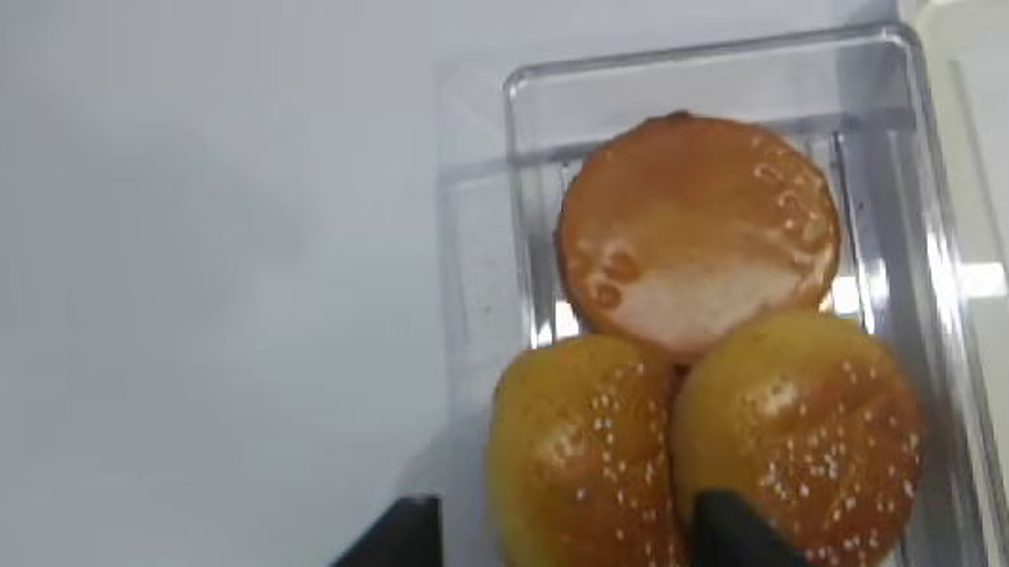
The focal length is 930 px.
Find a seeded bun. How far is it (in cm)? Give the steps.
Position in the image: (588, 484)
Edge pixels: (488, 490), (670, 480)
Size in pixels = sqrt((670 - 488)^2 + (490 - 480)^2) = 182 px
Real size: about 5.3 cm
Distance = focal length * real size / size in pixels = 930 * 5.3 / 182 = 27.1 cm
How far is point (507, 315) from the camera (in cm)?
34.2
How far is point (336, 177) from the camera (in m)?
0.358
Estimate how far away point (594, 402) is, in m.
0.258
